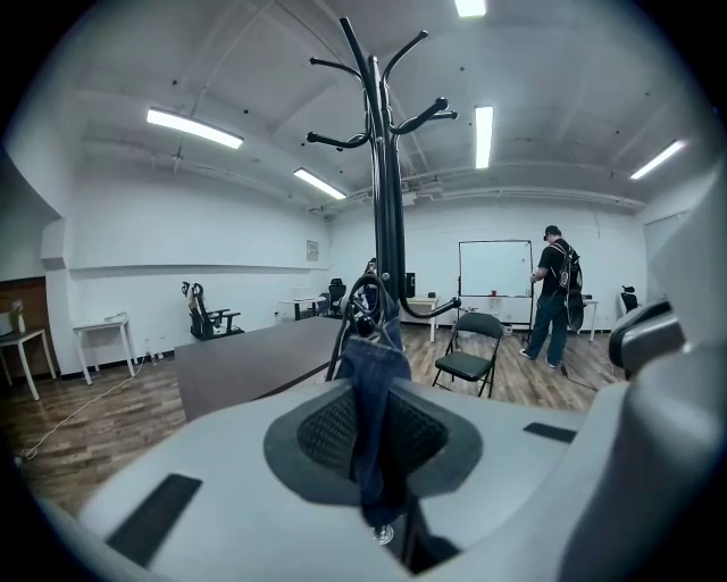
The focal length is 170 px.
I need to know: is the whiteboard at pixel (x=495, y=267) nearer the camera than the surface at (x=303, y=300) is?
yes
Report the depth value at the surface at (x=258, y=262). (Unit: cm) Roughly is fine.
Depth: 306 cm.
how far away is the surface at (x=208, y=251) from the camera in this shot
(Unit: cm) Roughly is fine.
Its depth is about 222 cm.
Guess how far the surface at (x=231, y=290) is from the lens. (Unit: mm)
2642 mm, roughly.
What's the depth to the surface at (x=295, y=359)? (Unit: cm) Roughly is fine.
Around 73 cm.
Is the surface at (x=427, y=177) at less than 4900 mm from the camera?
yes
